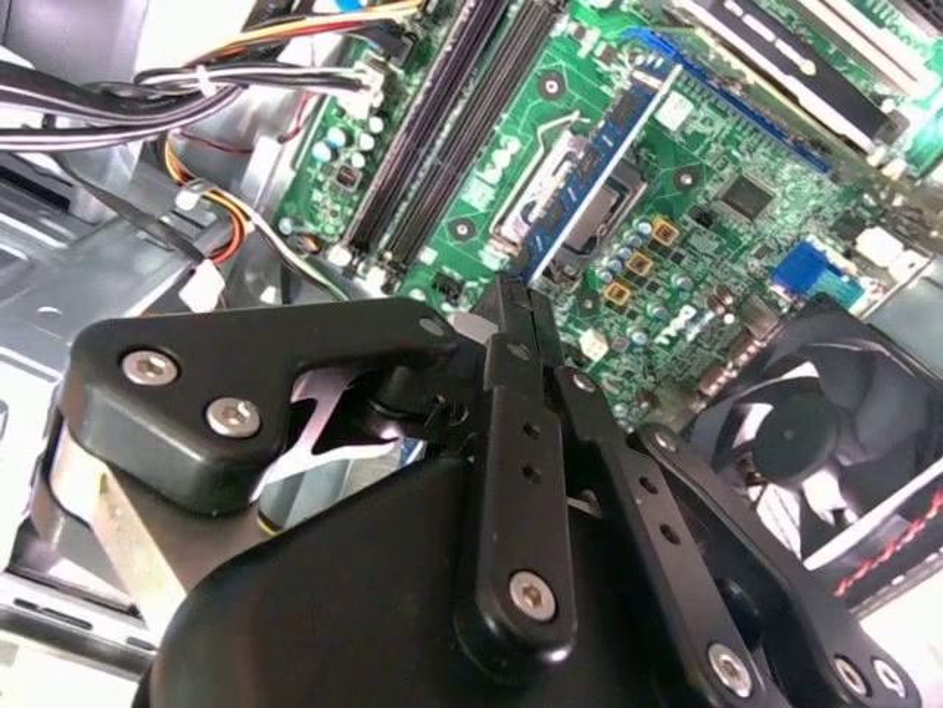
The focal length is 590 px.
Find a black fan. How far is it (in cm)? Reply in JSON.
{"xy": [796, 428], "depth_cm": 21.8}
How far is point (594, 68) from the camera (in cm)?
24.5
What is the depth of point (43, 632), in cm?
20.1
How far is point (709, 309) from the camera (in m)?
0.300
